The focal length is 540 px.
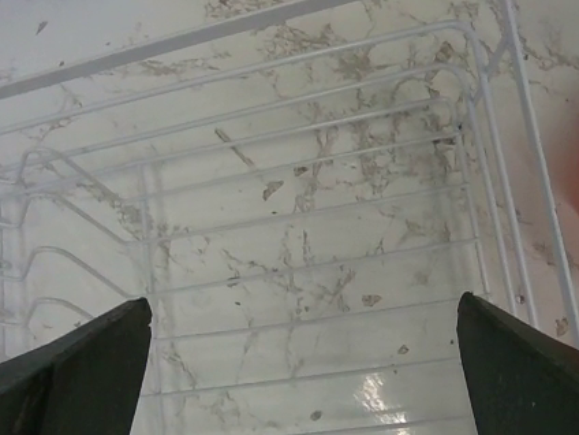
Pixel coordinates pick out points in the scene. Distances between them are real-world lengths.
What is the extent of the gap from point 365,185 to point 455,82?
81 millimetres

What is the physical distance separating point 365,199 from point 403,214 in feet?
0.080

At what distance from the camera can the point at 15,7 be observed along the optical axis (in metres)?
0.423

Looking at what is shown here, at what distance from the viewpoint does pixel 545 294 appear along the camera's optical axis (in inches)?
11.11

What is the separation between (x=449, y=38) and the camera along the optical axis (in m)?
0.324

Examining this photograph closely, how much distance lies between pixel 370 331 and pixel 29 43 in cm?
33.0

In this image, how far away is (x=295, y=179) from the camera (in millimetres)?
334

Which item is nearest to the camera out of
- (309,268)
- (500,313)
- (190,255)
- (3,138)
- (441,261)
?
(500,313)

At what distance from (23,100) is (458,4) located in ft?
1.022

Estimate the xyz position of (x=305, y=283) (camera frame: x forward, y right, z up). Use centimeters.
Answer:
(32.0, 1.0, -4.0)

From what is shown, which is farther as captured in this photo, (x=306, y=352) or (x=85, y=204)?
(x=85, y=204)

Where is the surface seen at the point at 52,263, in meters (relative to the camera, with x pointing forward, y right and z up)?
(0.372, -0.163, -0.032)

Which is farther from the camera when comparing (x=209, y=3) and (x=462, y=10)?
(x=209, y=3)

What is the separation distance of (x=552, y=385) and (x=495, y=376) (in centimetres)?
2.9

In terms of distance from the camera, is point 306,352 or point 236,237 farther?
point 236,237

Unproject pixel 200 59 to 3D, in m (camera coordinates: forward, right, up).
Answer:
(0.369, -0.060, 0.106)

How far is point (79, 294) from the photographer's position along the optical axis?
1.184ft

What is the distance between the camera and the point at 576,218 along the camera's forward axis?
285mm

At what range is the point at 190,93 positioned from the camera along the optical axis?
366 mm

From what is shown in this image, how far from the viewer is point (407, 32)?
0.327 meters

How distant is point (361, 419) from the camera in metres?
0.296

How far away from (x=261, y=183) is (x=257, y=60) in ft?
0.274

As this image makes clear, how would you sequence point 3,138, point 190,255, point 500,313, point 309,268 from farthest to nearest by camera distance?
point 3,138, point 190,255, point 309,268, point 500,313
